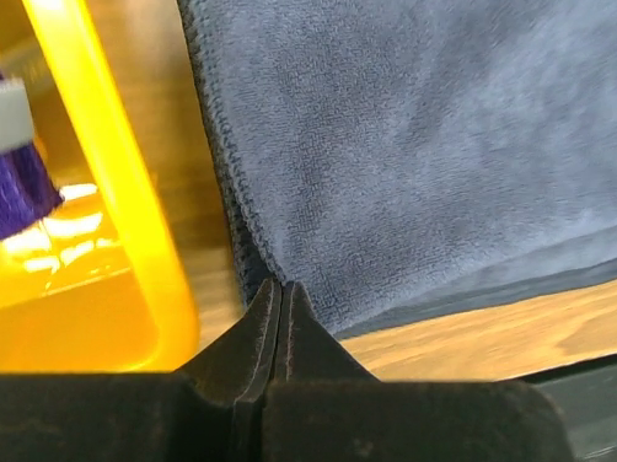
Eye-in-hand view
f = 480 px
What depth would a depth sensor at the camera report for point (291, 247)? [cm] Approx. 19.2 cm.
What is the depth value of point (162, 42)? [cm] Approx. 16.4 cm.
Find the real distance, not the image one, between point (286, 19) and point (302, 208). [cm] Approx. 6.9 cm.
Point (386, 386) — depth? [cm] Approx. 3.3 cm.
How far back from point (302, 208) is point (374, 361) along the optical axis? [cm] Approx. 4.4 cm.
